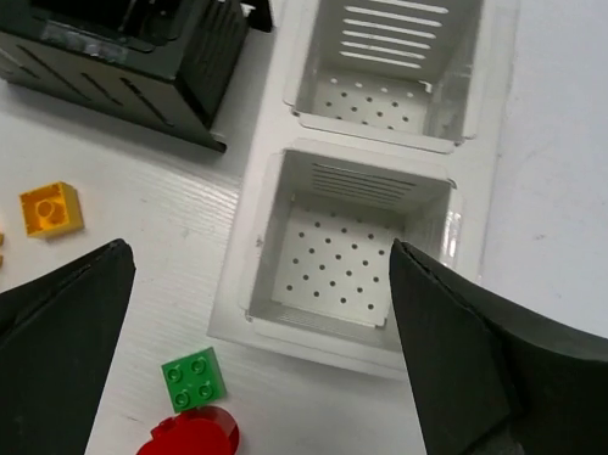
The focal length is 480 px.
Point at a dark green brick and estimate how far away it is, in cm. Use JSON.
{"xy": [193, 377], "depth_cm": 30.6}
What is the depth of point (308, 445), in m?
0.31
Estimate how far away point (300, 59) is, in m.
0.22
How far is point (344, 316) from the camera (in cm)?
29.9
